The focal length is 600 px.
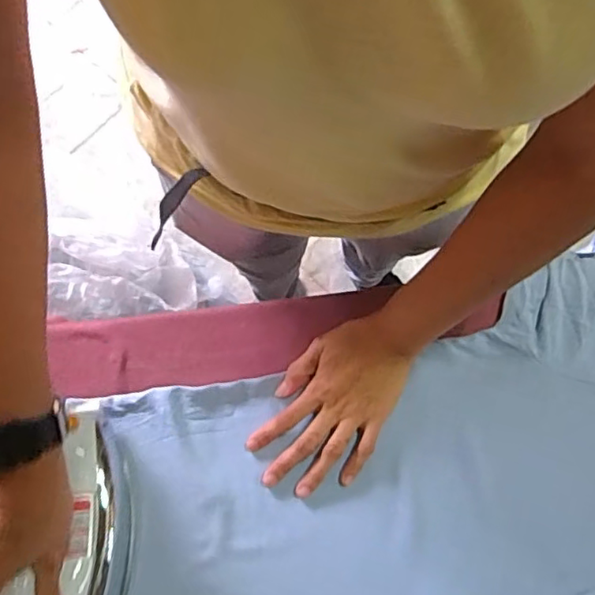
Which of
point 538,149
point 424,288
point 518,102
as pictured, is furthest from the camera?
point 424,288

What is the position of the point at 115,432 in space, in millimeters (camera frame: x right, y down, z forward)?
(-168, 128, 544)

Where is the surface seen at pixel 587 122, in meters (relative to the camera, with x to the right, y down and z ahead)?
(0.172, -0.101, 0.359)

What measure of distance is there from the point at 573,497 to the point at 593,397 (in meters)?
0.095

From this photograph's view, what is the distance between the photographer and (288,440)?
540 mm

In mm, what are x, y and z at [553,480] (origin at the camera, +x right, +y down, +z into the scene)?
(233, 169, 530)

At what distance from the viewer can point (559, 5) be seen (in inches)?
9.26

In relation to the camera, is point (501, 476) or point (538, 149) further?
point (501, 476)

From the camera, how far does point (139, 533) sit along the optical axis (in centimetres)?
51.8

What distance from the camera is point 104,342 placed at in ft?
1.886

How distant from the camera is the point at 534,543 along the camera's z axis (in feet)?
1.681

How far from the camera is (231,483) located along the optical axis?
53.7 cm

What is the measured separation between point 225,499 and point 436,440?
7.88 inches

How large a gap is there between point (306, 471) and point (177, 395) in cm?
13.8

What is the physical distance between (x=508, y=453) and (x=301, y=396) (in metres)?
0.197

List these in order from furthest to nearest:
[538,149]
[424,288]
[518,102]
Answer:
[424,288]
[538,149]
[518,102]

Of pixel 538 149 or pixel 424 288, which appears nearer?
pixel 538 149

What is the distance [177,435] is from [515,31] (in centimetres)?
42.9

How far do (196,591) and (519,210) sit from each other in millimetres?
407

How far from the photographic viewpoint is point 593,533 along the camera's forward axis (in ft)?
1.683

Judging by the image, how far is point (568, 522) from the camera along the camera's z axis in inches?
20.37

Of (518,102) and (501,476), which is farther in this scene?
(501,476)

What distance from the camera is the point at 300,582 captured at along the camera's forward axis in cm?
50.7
